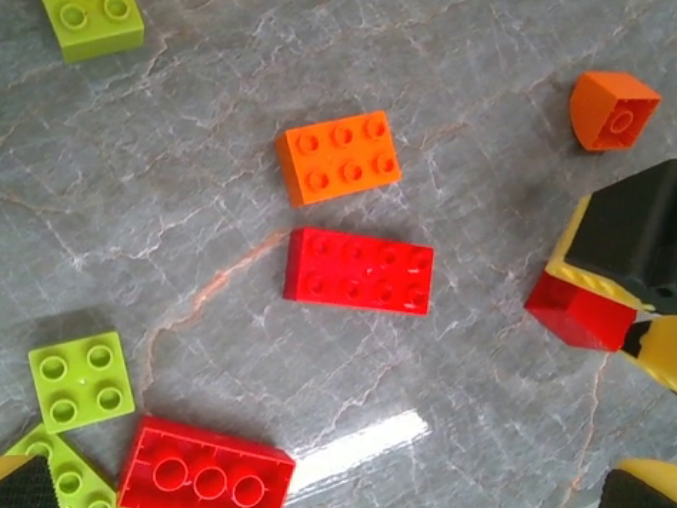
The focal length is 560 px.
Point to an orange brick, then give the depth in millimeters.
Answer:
(340,156), 244 millimeters

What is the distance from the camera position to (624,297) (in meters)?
0.23

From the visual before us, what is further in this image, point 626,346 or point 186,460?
point 626,346

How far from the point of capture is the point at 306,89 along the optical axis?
26.0 cm

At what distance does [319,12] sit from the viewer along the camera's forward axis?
0.866ft

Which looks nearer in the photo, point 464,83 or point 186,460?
point 186,460

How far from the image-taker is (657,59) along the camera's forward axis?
344mm

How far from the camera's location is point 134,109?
23.1 cm

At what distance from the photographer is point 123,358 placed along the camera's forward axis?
22.5 cm

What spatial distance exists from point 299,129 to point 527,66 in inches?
5.71

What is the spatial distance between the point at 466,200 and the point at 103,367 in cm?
18.8

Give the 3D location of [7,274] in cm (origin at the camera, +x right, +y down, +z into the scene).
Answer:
(-12.7, 0.8, 21.1)

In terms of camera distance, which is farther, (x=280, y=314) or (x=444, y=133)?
(x=444, y=133)

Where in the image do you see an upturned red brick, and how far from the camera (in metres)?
(206,473), 0.217 metres

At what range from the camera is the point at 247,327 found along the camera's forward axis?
24.4cm

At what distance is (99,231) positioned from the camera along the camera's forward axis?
0.734 feet

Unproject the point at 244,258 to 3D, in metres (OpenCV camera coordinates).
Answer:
(-0.041, 0.002, 0.246)

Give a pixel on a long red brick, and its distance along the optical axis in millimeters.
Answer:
(359, 271), 246 millimeters

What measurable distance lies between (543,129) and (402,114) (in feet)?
0.28

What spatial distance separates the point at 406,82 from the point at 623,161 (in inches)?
5.68
